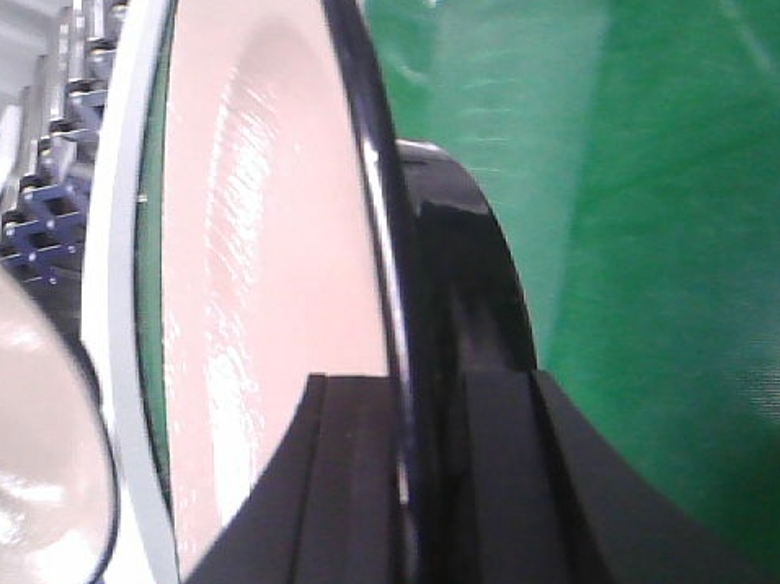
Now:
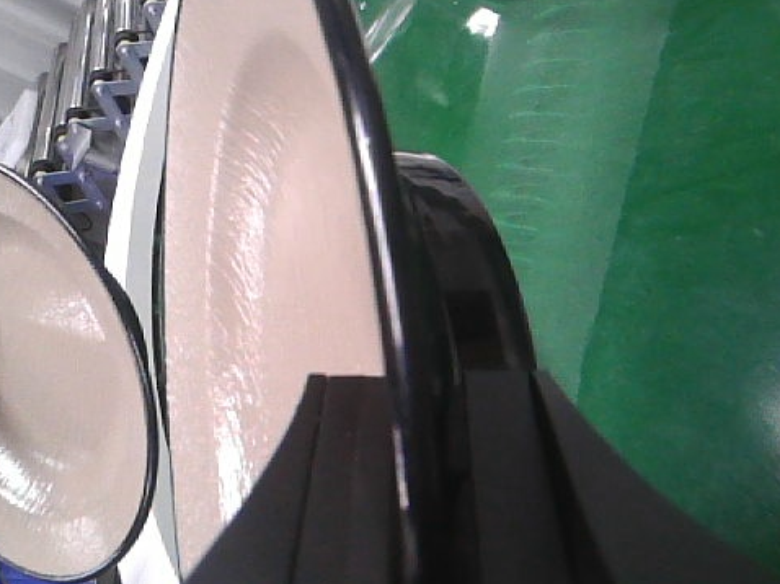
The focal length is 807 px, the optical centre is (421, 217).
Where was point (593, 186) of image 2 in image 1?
[544, 186]
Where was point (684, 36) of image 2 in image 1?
[624, 21]
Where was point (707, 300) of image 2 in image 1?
[660, 304]
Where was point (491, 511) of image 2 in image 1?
on the gripper
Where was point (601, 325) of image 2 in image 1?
[559, 333]
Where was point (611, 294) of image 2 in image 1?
[567, 300]
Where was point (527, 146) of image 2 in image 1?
[479, 145]
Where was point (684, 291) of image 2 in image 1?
[637, 294]
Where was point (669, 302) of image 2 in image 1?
[623, 307]
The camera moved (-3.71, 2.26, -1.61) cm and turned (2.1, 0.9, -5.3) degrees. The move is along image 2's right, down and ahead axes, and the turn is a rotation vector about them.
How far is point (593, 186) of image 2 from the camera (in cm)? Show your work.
Same point in image 1: (544, 186)
Lens distortion: small
With the camera's turn undone = (544, 186) rotated by (-2.1, -0.9, 5.3) degrees = (532, 226)
Shift in x = 532 - 593 = -61 px
Pixels from centre = 532 - 421 = 111 px
Depth = (focal length * move right - pixels from centre * move ahead) / shift = (807 * (-3.71) - 111 * (-1.61)) / (-61) = (-2993.97 - (-178.71)) / (-61) = -2815.26 / (-61) = 46.2 cm
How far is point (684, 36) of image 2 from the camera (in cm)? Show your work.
Same point in image 1: (624, 21)
Lens distortion: small
With the camera's turn undone = (624, 21) rotated by (-2.1, -0.9, 5.3) degrees = (625, 71)
Shift in x = 625 - 684 = -59 px
Pixels from centre = 625 - 421 = 204 px
Depth = (focal length * move right - pixels from centre * move ahead) / shift = (807 * (-3.71) - 204 * (-1.61)) / (-59) = (-2993.97 - (-328.44)) / (-59) = -2665.53 / (-59) = 45.2 cm
